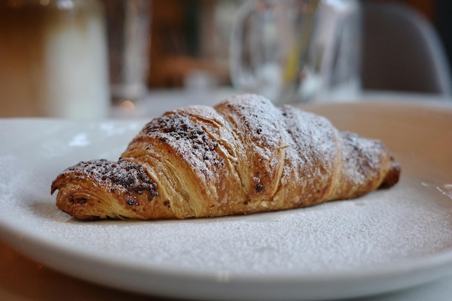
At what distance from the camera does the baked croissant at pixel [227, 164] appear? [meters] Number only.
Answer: 0.33
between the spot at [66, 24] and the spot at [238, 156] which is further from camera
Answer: spot at [66, 24]
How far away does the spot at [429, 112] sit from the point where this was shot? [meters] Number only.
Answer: 0.44
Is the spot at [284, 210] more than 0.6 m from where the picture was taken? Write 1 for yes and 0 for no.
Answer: 0
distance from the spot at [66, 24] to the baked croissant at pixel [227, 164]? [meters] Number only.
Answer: 0.21
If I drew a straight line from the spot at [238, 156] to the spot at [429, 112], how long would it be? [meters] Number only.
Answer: 0.16
